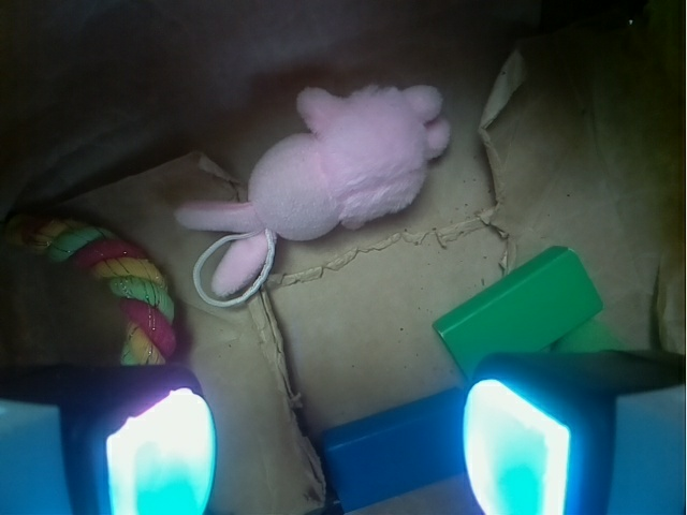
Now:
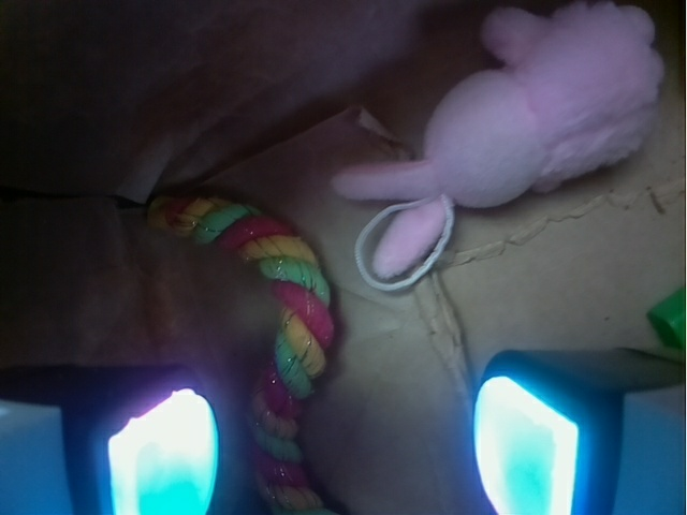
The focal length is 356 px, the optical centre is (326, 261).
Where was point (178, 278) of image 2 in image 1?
[34, 292]
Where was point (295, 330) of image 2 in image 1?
[138, 342]
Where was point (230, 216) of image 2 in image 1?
[82, 238]
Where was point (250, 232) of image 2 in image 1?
[101, 254]
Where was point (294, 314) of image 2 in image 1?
[138, 328]
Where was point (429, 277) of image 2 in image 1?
[260, 295]
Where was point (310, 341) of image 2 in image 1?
[151, 351]
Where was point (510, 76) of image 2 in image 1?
[311, 143]
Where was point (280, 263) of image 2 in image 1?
[126, 282]
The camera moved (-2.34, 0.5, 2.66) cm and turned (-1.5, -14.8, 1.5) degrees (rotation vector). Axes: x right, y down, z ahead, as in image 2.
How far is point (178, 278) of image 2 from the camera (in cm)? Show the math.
In image 1: (34, 292)
Lens distortion: too large to triangulate
Depth ≈ 14.0 cm
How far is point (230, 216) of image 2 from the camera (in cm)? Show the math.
In image 1: (82, 238)
Lens distortion: too large to triangulate
Depth ≈ 12.3 cm
